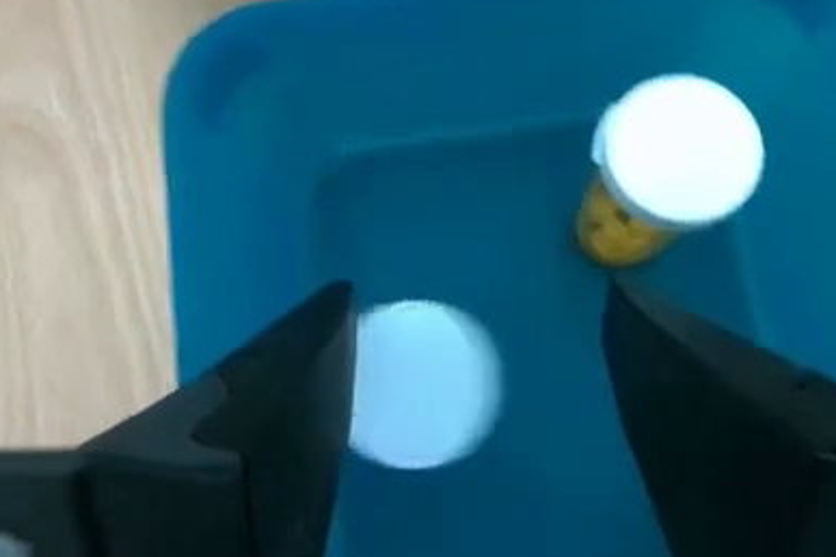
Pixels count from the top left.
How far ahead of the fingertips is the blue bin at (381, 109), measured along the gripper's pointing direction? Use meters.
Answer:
Something like 0.067 m.
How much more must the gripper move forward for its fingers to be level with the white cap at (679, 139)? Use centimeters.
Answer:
Around 1.7 cm to go.
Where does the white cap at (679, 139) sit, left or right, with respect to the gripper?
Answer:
For the white cap at (679, 139), it's right.
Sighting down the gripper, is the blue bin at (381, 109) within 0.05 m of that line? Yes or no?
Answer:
Yes.
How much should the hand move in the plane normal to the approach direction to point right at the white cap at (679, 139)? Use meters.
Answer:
Move the gripper 0.034 m to the right and 0.022 m up.
